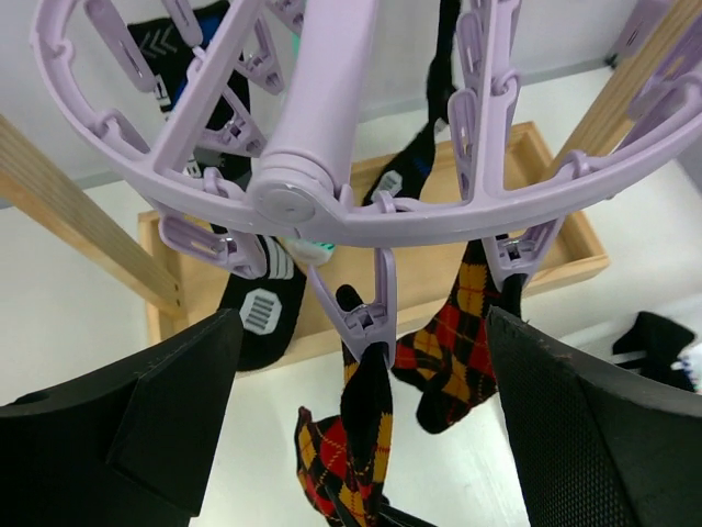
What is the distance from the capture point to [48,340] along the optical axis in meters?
0.549

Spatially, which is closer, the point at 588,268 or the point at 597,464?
the point at 597,464

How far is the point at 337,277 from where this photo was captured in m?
0.576

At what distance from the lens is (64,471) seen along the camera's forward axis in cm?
6.4

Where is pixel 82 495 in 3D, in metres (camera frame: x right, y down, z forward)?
(-0.045, 0.038, 0.070)

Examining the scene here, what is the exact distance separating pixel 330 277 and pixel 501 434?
285 millimetres

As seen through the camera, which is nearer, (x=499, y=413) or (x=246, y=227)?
(x=246, y=227)

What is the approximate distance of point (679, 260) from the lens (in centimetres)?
58.7

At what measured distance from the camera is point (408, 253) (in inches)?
23.23

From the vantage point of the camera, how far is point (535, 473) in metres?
0.106

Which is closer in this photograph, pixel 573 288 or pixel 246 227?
pixel 246 227

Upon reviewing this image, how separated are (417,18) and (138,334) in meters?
0.562

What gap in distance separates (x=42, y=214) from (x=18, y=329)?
1.155ft

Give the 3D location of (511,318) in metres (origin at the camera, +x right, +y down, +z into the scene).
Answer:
(0.047, 0.017, 0.130)

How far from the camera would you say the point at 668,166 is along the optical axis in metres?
0.649

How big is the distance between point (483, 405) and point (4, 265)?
67.0 centimetres

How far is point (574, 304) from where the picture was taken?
56.3 cm
